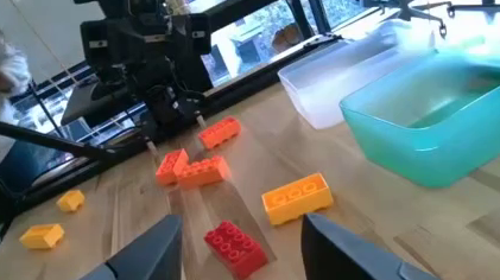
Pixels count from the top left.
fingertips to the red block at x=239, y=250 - 24.6 centimetres.
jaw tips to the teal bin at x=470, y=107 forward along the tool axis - 19.8 centimetres.
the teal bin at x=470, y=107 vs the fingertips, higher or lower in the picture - Higher.
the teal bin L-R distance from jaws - Right 19.1 centimetres.
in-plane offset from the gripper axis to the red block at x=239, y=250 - Right 1.5 centimetres; down 14.0 centimetres.
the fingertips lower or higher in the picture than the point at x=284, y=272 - Higher.
